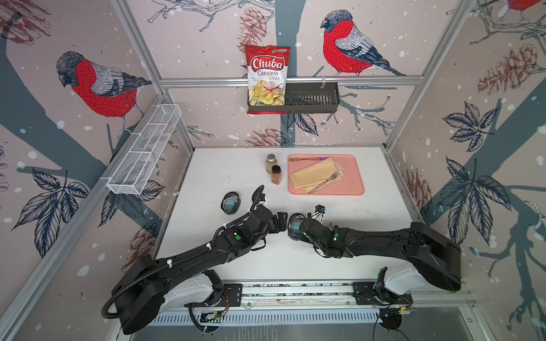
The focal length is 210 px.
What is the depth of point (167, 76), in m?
0.945
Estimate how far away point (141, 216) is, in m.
0.845
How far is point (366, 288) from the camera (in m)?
0.752
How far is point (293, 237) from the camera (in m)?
0.872
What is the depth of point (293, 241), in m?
0.873
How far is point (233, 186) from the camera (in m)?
1.068
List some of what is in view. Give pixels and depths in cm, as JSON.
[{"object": "teal charger plug", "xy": [229, 204], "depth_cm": 95.7}, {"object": "clear pouch black zipper", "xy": [230, 203], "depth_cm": 96.9}, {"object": "yellow folded napkin", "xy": [310, 174], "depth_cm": 109.2}, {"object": "shichimi spice jar", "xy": [271, 161], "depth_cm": 103.7}, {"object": "white wire mesh shelf", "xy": [129, 176], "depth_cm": 70.9}, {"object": "orange pepper spice jar", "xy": [276, 174], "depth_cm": 100.2}]
